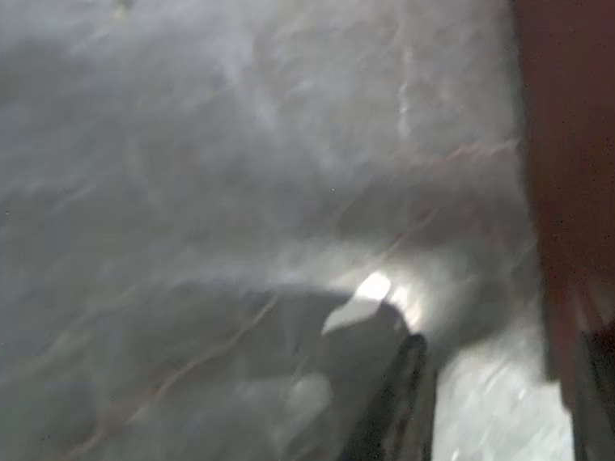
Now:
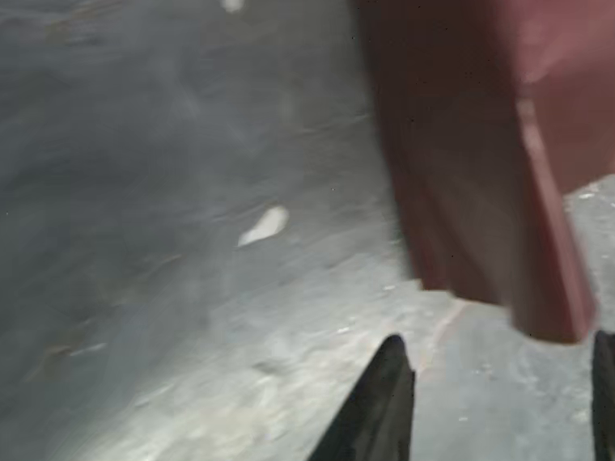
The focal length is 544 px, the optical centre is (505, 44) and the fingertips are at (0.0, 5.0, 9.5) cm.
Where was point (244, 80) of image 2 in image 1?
[346, 79]
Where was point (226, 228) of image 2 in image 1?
[304, 304]
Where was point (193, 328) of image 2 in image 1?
[242, 458]
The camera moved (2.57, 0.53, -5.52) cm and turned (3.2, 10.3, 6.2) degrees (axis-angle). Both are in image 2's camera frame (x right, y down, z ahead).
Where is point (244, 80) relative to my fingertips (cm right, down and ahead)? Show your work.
In image 1: (346, 79)
Lens distortion: small
With the camera's turn undone = (346, 79) rotated by (-3.2, -10.3, -6.2) degrees = (238, 137)
Disparity in y = 137 - 80 = 57 px
Pixels from centre = 137 - 44 = 93 px
Depth = (focal length · move down - pixels from centre · move ahead) / disparity = (544 · 0.53 - 93 · (-5.52)) / 57 = (288.32 - (-513.36)) / 57 = 801.68 / 57 = 14.1 cm
Right of the camera = (x - centre x) · depth / focal length = (244 - 505) · 14.1 / 544 = -6.8 cm
Down from the camera = (y - centre y) · depth / focal length = (80 - 44) · 14.1 / 544 = 0.9 cm
Offset = (right, down, depth) - fingertips = (-6.8, 0.9, 14.1) - (0.0, 5.0, 9.5) = (-6.8, -4.1, 4.6) cm
Would closing now pinch that exact spot? no
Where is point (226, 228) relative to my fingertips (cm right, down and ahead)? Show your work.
In image 1: (304, 304)
Lens distortion: small
With the camera's turn undone = (304, 304) rotated by (-3.2, -10.3, -6.2) degrees = (211, 396)
Disparity in y = 396 - 228 = 168 px
Pixels from centre = 396 - 44 = 352 px
Depth = (focal length · move down - pixels from centre · move ahead) / disparity = (544 · 0.53 - 352 · (-5.52)) / 168 = (288.32 - (-1943.04)) / 168 = 2231.36 / 168 = 13.3 cm
Right of the camera ≈ -6.8 cm
Down from the camera ≈ 4.2 cm
Offset = (right, down, depth) - fingertips = (-6.8, 4.2, 13.3) - (0.0, 5.0, 9.5) = (-6.8, -0.8, 3.8) cm
Would closing now pinch that exact spot? no
